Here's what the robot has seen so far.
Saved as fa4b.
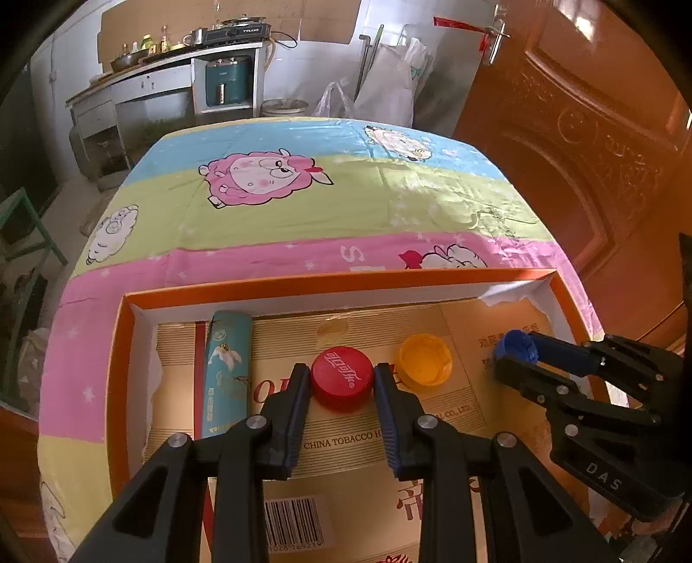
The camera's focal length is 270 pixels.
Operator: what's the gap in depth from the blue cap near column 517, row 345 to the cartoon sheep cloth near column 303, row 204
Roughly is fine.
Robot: Approximately 6cm
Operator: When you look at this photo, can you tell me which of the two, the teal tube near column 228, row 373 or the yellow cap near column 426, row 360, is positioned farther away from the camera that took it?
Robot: The yellow cap
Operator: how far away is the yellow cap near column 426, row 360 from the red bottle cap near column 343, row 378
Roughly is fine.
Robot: Approximately 5cm
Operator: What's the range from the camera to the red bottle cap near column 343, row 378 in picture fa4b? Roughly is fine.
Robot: Approximately 12cm
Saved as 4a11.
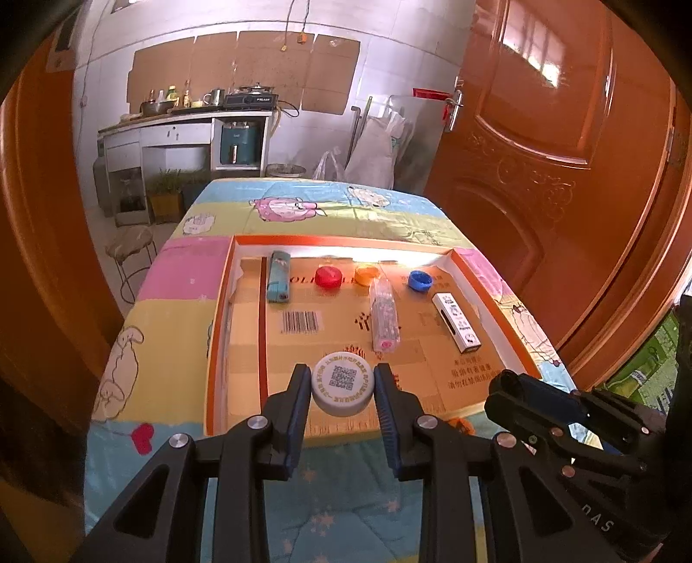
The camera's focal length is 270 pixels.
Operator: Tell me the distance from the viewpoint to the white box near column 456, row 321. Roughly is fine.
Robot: Approximately 27cm
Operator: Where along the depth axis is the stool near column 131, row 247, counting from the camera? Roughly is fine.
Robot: Approximately 85cm
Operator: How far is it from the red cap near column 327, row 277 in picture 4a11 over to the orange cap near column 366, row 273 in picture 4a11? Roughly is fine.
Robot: Approximately 5cm
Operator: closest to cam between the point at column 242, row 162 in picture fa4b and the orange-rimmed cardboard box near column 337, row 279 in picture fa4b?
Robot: The orange-rimmed cardboard box near column 337, row 279 in picture fa4b
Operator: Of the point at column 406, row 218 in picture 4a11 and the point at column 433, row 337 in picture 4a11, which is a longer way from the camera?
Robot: The point at column 406, row 218 in picture 4a11
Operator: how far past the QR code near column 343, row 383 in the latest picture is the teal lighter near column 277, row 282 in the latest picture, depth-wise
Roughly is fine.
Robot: Approximately 14cm
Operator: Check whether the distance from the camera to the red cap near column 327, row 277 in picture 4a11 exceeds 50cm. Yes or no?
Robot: No
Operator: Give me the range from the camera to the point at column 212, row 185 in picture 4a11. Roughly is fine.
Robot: Approximately 48cm
